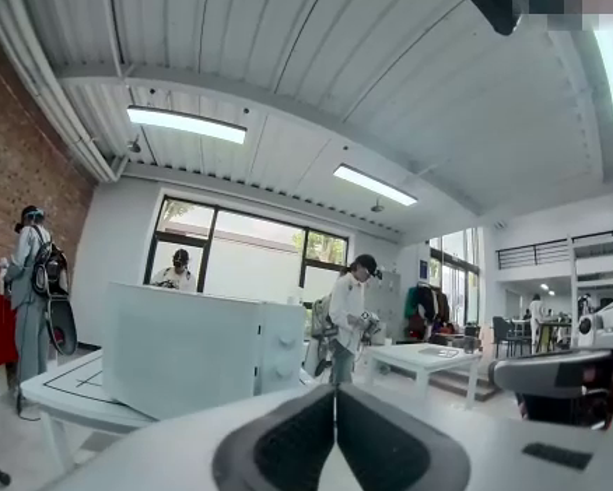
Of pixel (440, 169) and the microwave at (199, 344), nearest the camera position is the microwave at (199, 344).
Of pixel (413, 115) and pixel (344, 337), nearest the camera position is pixel (344, 337).
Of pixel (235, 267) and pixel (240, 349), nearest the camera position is pixel (240, 349).
